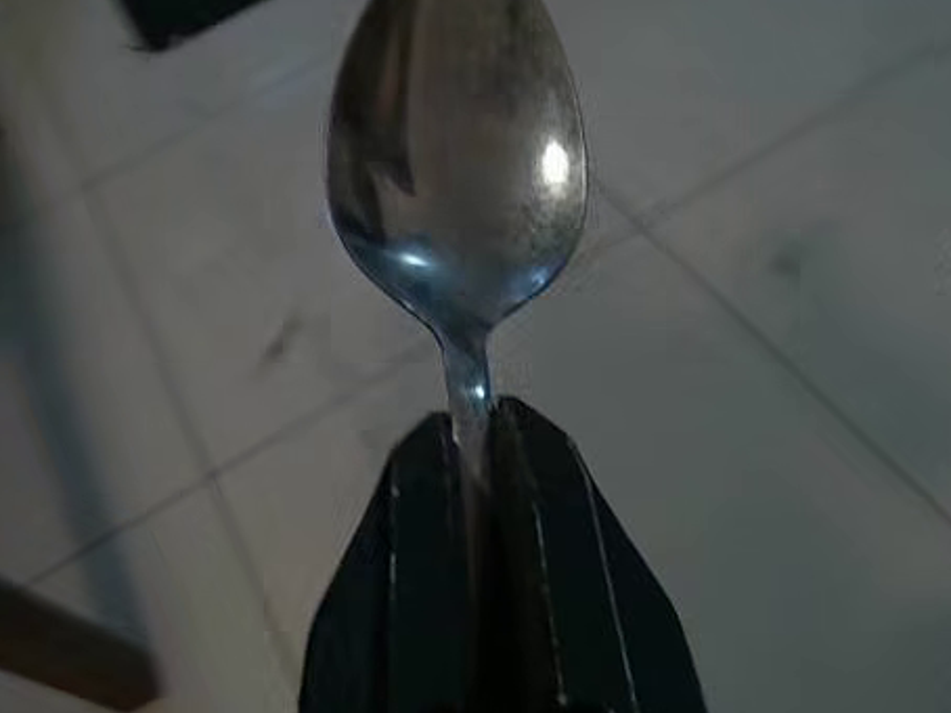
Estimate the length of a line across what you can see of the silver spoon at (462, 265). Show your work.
Real size ≈ 3.0 cm
Edge pixels: (359, 265), (564, 265)
Size in pixels = 564 - 359 = 205 px
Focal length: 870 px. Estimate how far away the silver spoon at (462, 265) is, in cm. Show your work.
Distance from the camera = focal length × real size / size in pixels = 870 × 3.0 / 205 = 12.7 cm
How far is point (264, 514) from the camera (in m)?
0.883
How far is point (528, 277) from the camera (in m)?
0.123
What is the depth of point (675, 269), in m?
0.920
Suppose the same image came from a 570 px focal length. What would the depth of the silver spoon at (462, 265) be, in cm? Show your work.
Distance from the camera = focal length × real size / size in pixels = 570 × 3.0 / 205 = 8.3 cm
